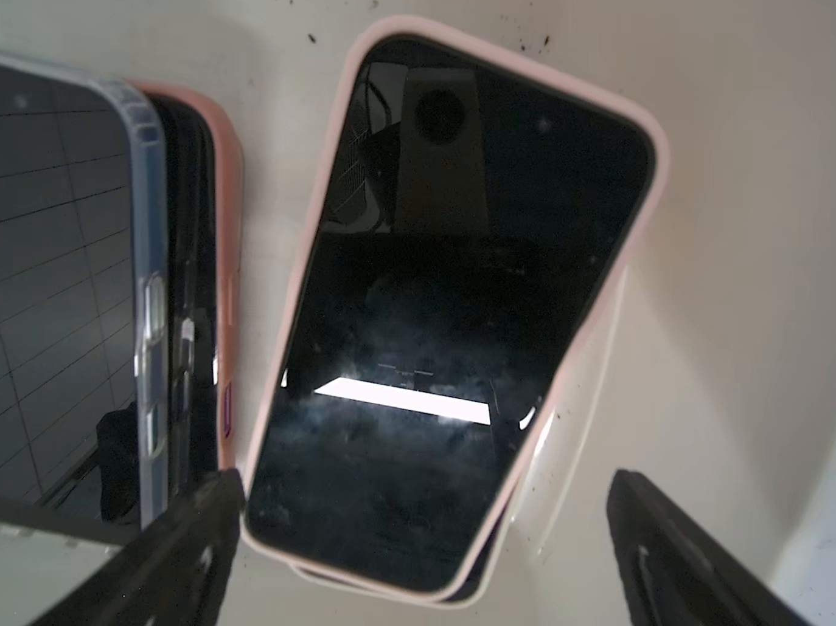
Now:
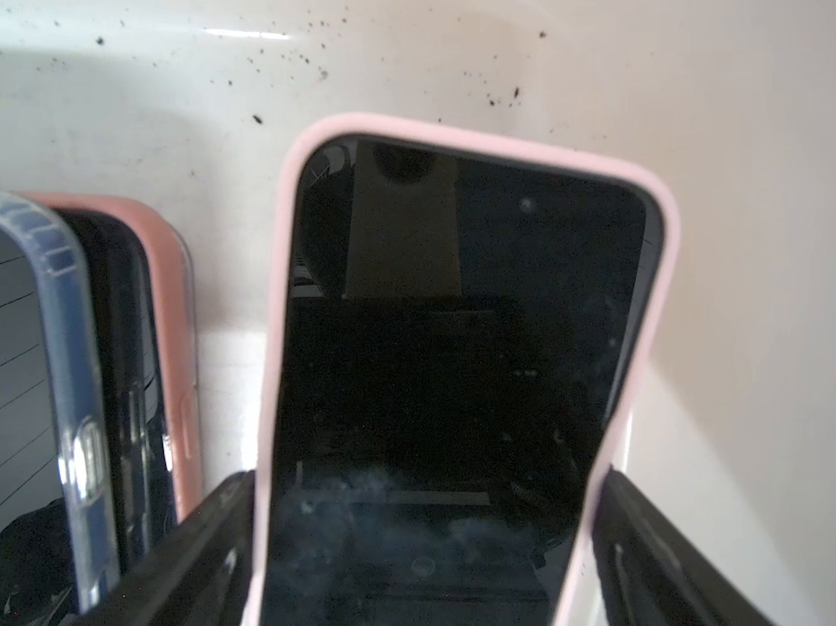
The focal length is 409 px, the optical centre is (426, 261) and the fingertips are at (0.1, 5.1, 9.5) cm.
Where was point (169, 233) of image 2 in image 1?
[230, 129]
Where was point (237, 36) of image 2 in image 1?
out of view
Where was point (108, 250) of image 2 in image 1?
[179, 137]
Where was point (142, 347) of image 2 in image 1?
[203, 222]
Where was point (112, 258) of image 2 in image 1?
[182, 145]
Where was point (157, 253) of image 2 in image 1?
[221, 142]
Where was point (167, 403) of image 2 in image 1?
[218, 274]
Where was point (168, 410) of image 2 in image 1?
[218, 280]
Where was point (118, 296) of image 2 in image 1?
[185, 180]
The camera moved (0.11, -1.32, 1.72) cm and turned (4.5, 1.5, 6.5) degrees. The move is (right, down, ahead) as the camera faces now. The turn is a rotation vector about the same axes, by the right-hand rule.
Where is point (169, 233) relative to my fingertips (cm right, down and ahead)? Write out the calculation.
Match in image 1: (230, 129)
Lens distortion: small, but non-square pixels can throw off triangulation
Estimated depth ~ 10.5 cm
Right of the camera = (x - centre x) * depth / focal length = (169 - 426) * 10.5 / 409 = -6.6 cm
Down from the camera = (y - centre y) * depth / focal length = (233 - 261) * 10.5 / 409 = -0.7 cm
From the fingertips = (right, down, depth) - fingertips = (-6.6, -0.7, 10.5) - (0.1, 5.1, 9.5) = (-6.7, -5.8, 1.0) cm
Between the fingers? no
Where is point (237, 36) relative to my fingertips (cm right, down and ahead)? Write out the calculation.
Match in image 1: out of view, so can't triangulate
Estimated depth ~ 10.6 cm
Right of the camera ~ -4.9 cm
Down from the camera ~ -5.5 cm
From the fingertips = (right, down, depth) - fingertips = (-4.9, -5.5, 10.6) - (0.1, 5.1, 9.5) = (-5.0, -10.6, 1.1) cm
Between the fingers? no
